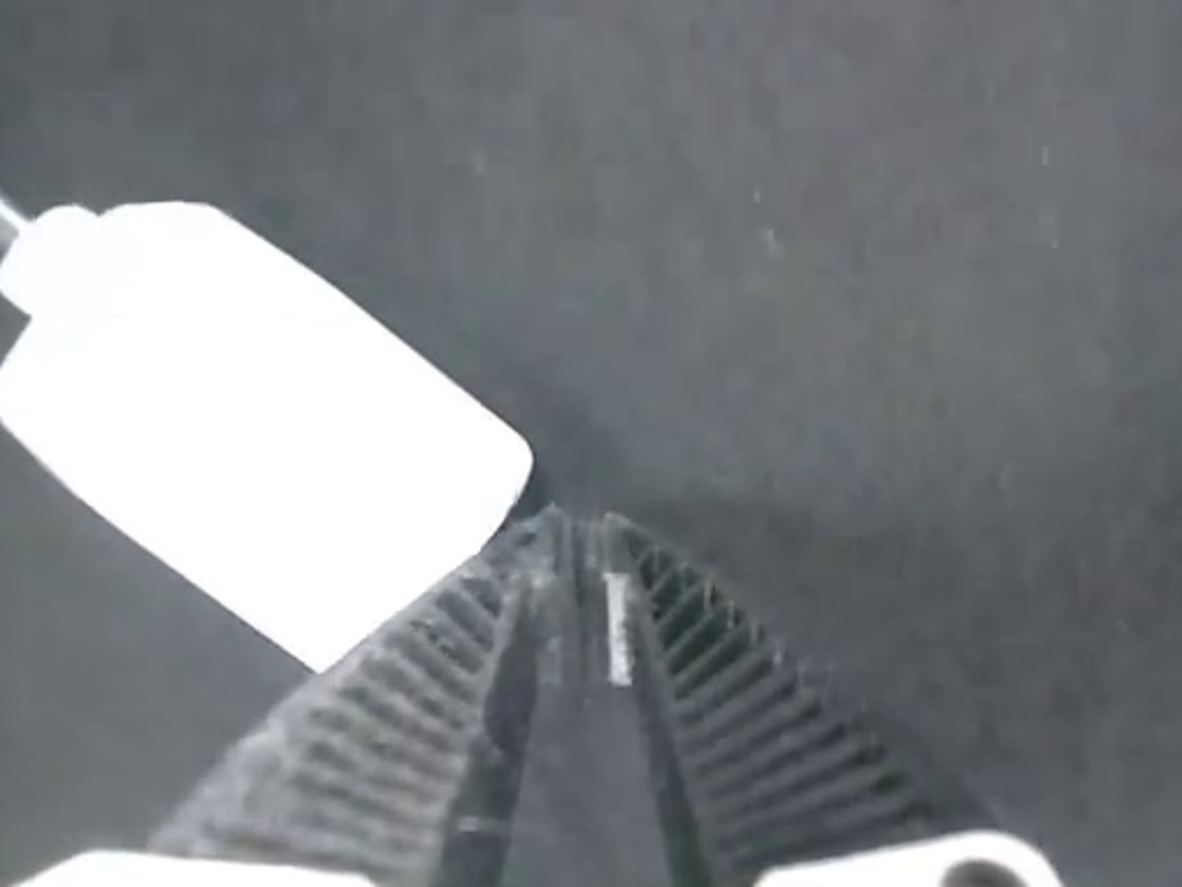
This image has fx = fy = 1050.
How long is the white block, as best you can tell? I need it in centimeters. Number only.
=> 6.0
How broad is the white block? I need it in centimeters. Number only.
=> 3.7
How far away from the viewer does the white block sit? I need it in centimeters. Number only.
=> 11.7
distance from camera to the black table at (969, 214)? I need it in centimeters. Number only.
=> 11.7
